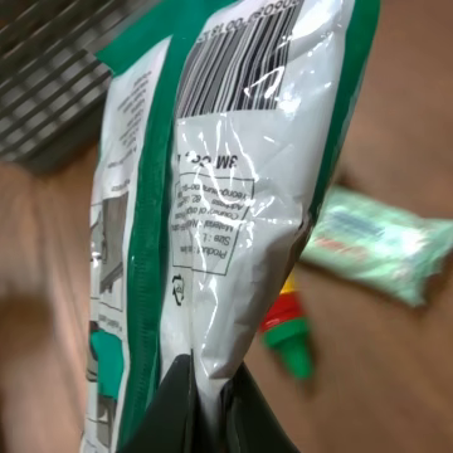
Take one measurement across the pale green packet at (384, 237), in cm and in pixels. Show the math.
Real span: about 6.9 cm
Edge pixels: (365, 284), (396, 209)
Span in the image = sqrt((396 - 365)^2 + (284 - 209)^2) = 81 px
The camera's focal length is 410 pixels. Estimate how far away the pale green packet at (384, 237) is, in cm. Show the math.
Distance = focal length * real span / span in the image = 410 * 6.9 / 81 = 34.9 cm
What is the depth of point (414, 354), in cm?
31.8
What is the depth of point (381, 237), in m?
0.34
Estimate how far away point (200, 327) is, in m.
0.08
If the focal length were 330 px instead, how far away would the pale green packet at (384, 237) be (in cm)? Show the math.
Distance = focal length * real span / span in the image = 330 * 6.9 / 81 = 28.1 cm
